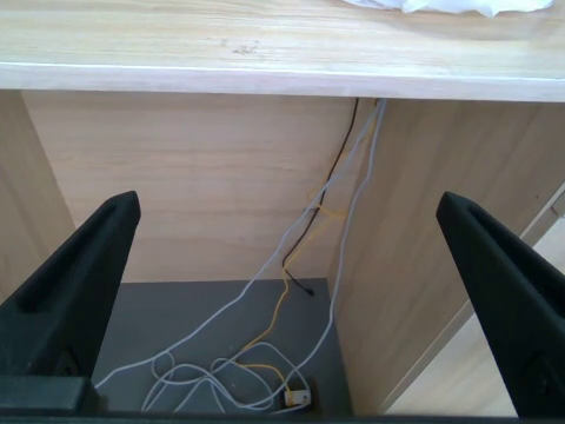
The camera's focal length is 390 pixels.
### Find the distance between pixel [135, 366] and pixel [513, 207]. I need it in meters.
0.944 meters

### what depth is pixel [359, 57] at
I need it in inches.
12.8 inches

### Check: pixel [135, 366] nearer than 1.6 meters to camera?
Yep

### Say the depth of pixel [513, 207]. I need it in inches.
19.0 inches

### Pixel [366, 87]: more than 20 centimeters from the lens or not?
Yep

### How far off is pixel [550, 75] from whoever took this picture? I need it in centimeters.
33.4 centimeters

